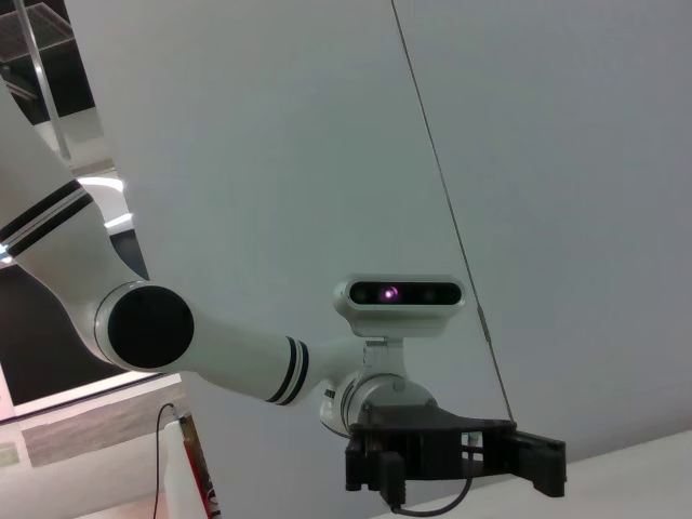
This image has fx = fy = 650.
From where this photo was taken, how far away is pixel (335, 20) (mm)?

Approximately 814 millimeters

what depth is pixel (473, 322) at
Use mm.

Approximately 801 millimeters

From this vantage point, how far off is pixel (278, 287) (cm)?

Approximately 82.0 centimeters

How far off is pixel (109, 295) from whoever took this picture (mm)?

Approximately 460 millimeters

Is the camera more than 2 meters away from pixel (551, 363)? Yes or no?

No

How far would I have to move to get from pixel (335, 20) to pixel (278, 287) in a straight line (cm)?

Approximately 33.9 centimeters

